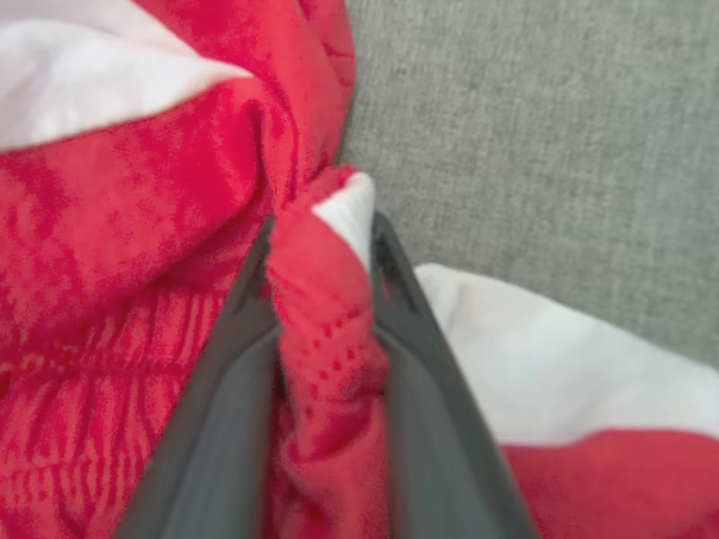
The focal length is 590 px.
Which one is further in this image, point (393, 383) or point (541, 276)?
point (541, 276)

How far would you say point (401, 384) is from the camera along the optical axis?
72 millimetres

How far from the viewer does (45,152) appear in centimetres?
7.8

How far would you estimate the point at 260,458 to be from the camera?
66 mm

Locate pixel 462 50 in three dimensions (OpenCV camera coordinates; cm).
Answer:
(2.0, -4.3, 11.3)

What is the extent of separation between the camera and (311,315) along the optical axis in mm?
74

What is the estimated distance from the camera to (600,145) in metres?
0.11

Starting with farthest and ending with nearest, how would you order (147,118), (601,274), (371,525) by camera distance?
(601,274), (147,118), (371,525)

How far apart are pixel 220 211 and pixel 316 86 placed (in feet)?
0.09

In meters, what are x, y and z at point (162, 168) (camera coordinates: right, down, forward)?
(-0.031, -0.016, 0.088)

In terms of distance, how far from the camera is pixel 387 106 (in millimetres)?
114

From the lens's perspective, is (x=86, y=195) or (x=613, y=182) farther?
(x=613, y=182)

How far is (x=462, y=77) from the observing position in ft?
0.37

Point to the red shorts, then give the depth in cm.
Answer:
(23, 265), 7.4 cm

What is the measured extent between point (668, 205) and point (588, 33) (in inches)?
1.41

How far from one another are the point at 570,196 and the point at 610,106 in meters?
0.02

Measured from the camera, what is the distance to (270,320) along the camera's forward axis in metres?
0.08
